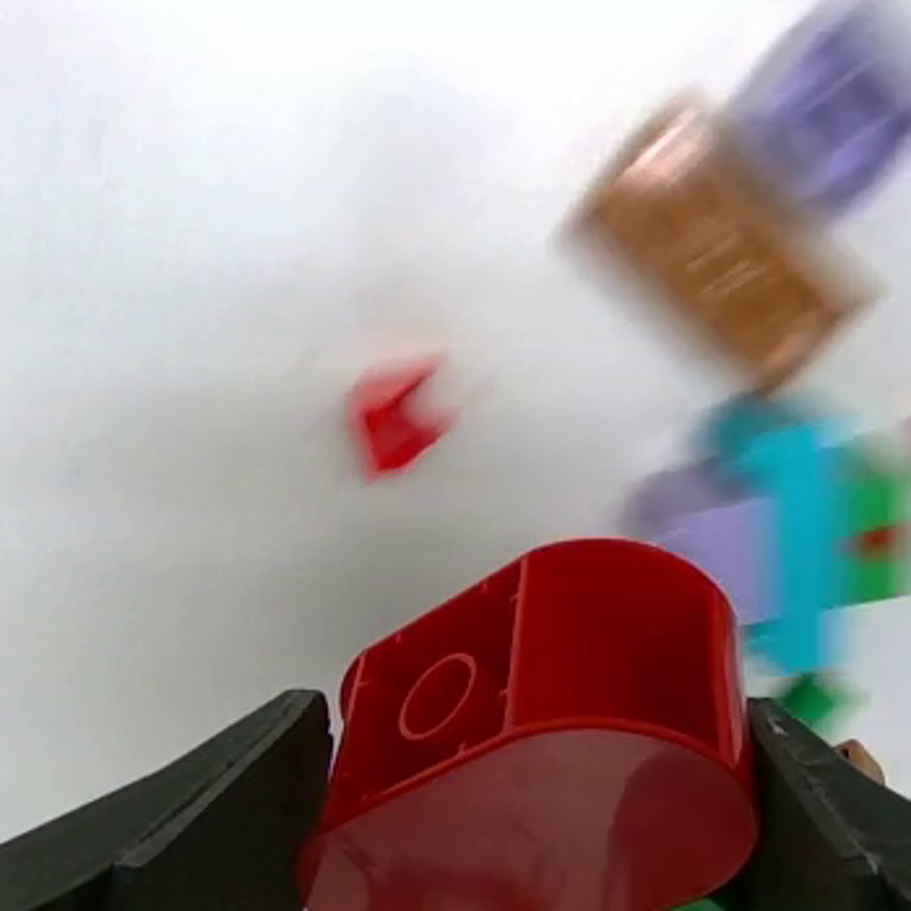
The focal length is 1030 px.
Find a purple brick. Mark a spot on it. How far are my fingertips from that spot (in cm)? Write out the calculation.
Where the fingertips would meet: at (526, 718), depth: about 14.9 cm
Purple brick: at (852, 84), depth: about 21.5 cm
Ahead = object depth - fingertip depth = 21.5 - 14.9 = 6.6 cm
Right of the fingertips: about 6.7 cm
Down from the fingertips: about -12.7 cm
Total distance = sqrt(ahead^2 + right^2 + down^2) = sqrt(6.6^2 + 6.7^2 + (-12.7)^2) = 15.8 cm
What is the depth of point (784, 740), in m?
0.122
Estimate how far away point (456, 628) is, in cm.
13.6
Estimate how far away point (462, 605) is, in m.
0.136
